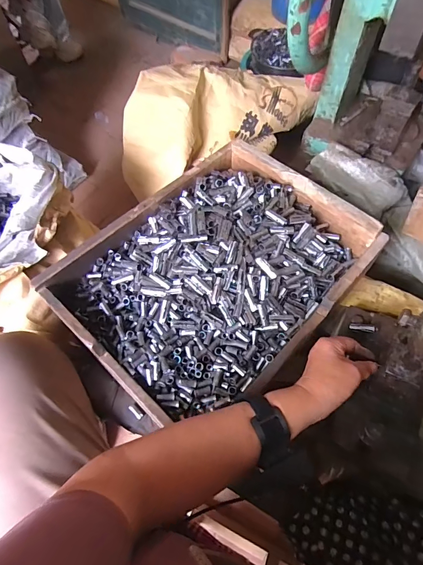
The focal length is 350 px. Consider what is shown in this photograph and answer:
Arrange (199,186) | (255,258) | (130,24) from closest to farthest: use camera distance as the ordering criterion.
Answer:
(255,258), (199,186), (130,24)

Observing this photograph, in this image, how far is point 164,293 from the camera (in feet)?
1.827

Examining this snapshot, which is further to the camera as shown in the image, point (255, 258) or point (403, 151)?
point (403, 151)

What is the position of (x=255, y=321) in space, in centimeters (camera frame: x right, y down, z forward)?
(6.8, 6.1, 54.0)

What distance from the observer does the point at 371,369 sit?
0.442 meters

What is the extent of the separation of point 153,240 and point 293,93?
2.092 feet

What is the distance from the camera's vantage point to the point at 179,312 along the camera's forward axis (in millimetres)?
551

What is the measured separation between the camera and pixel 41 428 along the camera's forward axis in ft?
1.420

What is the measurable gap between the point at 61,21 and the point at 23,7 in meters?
0.157

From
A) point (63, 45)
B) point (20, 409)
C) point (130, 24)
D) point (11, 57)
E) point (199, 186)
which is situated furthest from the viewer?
point (130, 24)

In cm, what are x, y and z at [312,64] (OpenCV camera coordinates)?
(18.6, -40.0, 63.8)

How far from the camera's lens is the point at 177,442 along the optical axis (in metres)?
0.340

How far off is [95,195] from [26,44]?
35.08 inches

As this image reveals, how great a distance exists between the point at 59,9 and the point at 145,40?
373 mm

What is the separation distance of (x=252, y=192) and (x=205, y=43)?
4.225ft

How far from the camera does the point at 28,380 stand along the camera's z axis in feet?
1.447

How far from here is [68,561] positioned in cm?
22.8

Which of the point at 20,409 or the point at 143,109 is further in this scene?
the point at 143,109

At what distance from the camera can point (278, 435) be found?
372mm

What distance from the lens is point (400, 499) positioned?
44.6 centimetres

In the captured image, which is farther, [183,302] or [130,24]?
[130,24]

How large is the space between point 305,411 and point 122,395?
0.924 feet

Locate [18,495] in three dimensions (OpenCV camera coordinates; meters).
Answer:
(-0.225, 0.247, 0.404)
